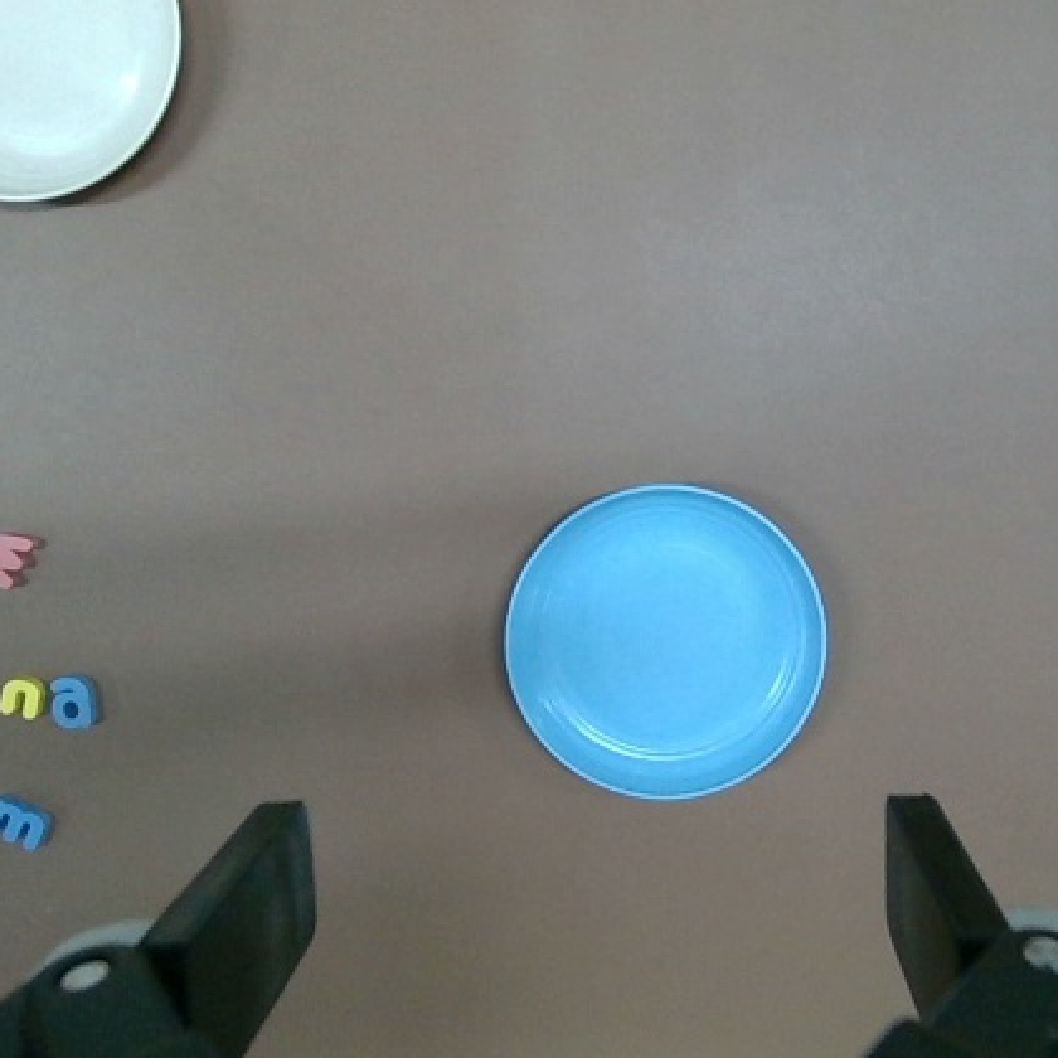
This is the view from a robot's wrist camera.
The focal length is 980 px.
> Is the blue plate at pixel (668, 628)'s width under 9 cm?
No.
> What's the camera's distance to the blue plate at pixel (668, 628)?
It's about 0.613 m away.
